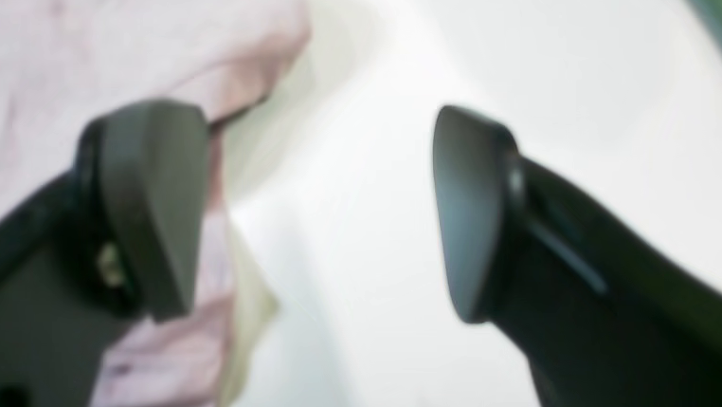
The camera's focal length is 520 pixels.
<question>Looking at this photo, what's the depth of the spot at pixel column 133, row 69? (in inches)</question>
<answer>The distance from the camera to the spot at pixel column 133, row 69 is 8 in.</answer>
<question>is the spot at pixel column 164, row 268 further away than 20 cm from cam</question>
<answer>nope</answer>
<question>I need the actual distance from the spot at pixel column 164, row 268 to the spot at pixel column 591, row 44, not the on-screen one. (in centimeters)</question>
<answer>Between the spot at pixel column 164, row 268 and the spot at pixel column 591, row 44, the distance is 19 cm.</answer>
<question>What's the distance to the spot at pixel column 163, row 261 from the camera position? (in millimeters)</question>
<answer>The spot at pixel column 163, row 261 lies at roughly 85 mm from the camera.</answer>
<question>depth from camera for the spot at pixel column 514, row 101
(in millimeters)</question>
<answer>The depth of the spot at pixel column 514, row 101 is 211 mm.</answer>
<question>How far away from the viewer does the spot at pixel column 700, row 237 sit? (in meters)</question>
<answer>The spot at pixel column 700, row 237 has a depth from the camera of 0.19 m.</answer>
